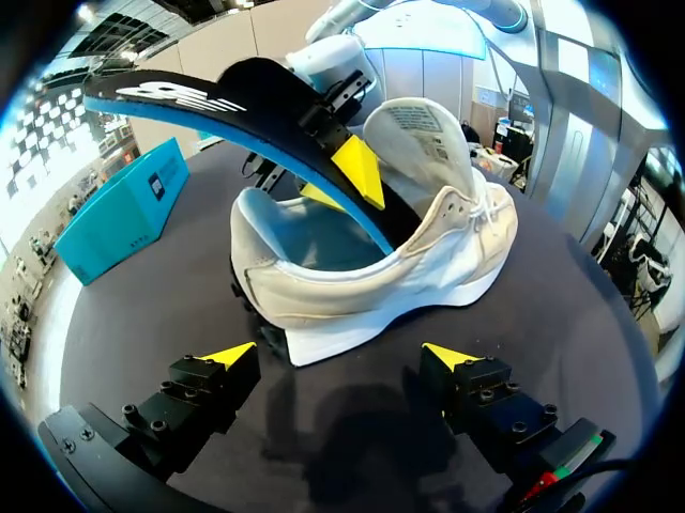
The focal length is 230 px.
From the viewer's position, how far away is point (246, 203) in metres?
0.110

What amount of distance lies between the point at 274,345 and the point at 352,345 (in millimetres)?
65

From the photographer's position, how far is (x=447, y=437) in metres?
0.110

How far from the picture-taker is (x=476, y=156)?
179.9 cm

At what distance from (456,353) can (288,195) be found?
0.327 m

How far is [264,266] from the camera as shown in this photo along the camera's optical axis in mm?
112

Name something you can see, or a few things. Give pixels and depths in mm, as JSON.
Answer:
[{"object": "tongue", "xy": [417, 128], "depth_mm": 127}]

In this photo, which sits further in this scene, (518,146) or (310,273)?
(518,146)

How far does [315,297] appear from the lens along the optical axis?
0.391ft

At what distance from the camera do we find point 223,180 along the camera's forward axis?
0.445 m

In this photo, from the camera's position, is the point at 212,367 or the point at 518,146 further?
the point at 518,146

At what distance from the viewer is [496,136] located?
1.723 metres

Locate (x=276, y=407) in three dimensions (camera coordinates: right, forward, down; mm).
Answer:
(-48, 140, 110)

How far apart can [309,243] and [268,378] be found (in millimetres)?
113

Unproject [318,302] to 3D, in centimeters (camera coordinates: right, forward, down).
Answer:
(-1.2, 12.4, 2.3)

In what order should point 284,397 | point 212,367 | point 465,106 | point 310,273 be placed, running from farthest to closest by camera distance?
point 465,106, point 284,397, point 310,273, point 212,367

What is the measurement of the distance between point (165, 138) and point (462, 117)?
132.27 inches

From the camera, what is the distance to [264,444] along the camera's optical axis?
0.119m
